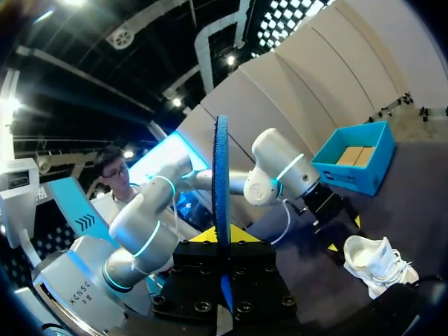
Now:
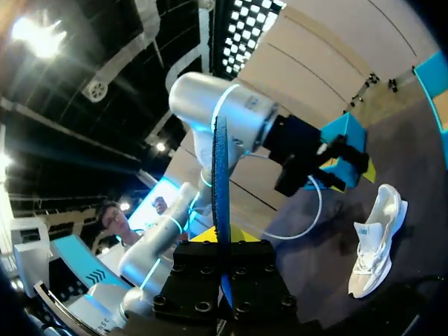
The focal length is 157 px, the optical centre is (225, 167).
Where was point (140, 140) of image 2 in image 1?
[157, 92]
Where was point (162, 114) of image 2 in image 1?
[185, 71]
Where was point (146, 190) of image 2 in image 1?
[154, 142]
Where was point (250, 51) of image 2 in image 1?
[288, 31]
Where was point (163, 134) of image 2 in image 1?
[182, 90]
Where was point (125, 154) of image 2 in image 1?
[140, 104]
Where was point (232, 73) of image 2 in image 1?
[265, 47]
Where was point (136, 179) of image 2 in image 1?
[145, 130]
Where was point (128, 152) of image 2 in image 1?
[142, 102]
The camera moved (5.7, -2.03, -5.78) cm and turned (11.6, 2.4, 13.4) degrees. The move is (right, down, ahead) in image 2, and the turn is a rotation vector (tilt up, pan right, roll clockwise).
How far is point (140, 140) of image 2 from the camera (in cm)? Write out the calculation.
In image 1: (157, 92)
Lens distortion: too large to triangulate
Depth by eye ≈ 498.3 cm
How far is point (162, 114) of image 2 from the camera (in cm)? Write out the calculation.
In image 1: (185, 71)
Lens distortion: too large to triangulate
Depth by eye ≈ 516.5 cm
